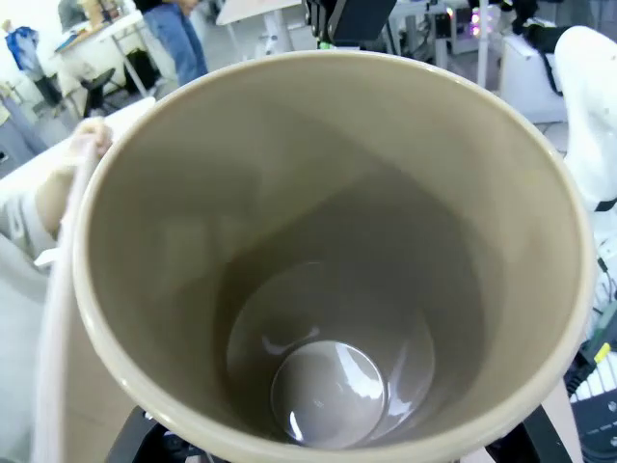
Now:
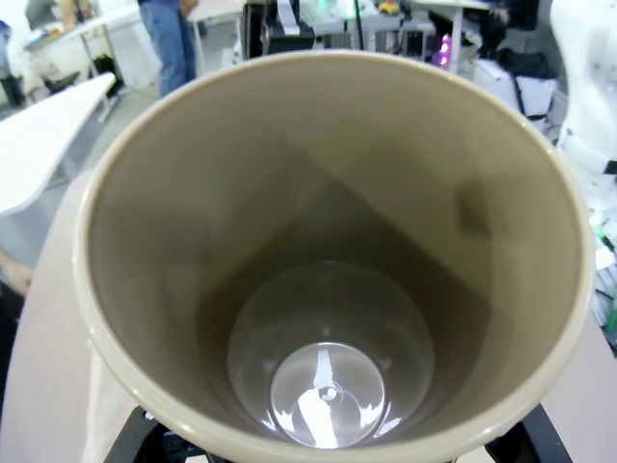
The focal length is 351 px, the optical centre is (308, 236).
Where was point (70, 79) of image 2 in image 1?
[107, 76]
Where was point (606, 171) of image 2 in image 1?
[598, 209]
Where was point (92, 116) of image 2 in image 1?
hidden
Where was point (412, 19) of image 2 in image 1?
[438, 3]
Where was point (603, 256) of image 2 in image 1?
[599, 274]
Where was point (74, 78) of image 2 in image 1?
[111, 75]
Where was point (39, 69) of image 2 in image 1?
[73, 71]
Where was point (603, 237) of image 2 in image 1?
[599, 259]
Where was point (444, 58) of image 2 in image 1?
[476, 29]
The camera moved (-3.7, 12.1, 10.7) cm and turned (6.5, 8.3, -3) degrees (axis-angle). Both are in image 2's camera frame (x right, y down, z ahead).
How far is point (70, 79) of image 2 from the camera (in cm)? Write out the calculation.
Same point in image 1: (107, 76)
Lens distortion: too large to triangulate
Depth ≈ 254.6 cm
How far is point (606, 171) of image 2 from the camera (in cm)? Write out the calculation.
Same point in image 1: (598, 209)
Lens distortion: too large to triangulate
Depth ≈ 35.8 cm
